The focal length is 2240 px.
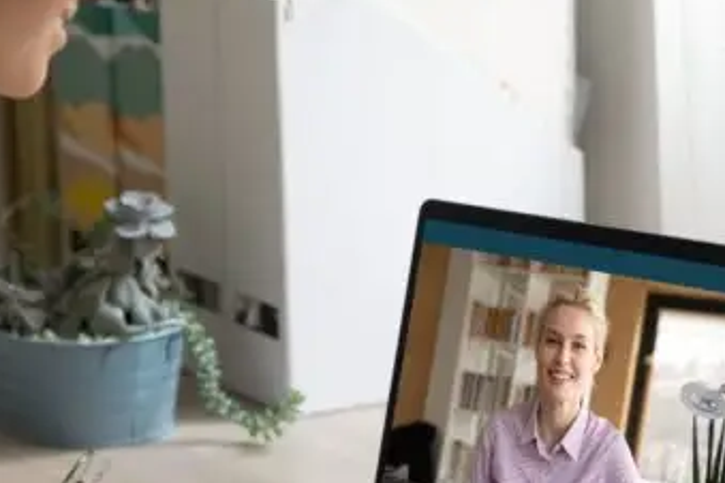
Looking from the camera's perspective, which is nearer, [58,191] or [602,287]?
[602,287]

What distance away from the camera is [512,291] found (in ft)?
4.89

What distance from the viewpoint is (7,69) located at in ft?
3.71

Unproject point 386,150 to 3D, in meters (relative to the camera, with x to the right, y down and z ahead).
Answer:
(0.02, -0.07, 1.84)

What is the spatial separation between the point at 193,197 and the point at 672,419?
0.64 m

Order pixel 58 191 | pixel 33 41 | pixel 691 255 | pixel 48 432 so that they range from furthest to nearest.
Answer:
pixel 58 191, pixel 48 432, pixel 691 255, pixel 33 41

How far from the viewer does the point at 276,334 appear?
1.84 m

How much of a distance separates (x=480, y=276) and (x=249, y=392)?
0.42m

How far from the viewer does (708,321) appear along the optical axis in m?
1.42

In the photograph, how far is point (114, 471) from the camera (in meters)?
1.69

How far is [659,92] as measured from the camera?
72.2 inches

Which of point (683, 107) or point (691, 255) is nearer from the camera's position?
point (691, 255)

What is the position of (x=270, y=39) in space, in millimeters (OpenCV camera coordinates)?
(-73, -160, 1781)

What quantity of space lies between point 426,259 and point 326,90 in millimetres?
297

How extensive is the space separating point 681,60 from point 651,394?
1.55 feet

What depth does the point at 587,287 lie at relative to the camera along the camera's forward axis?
4.79 feet

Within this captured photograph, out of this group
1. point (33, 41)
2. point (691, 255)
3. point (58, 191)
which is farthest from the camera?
point (58, 191)

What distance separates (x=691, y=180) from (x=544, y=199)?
6.1 inches

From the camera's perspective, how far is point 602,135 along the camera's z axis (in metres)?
1.99

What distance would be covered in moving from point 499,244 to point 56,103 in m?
0.70

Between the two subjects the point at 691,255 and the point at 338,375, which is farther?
the point at 338,375

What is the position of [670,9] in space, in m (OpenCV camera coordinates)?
(0.25, -0.18, 1.80)

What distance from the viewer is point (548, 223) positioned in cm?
148
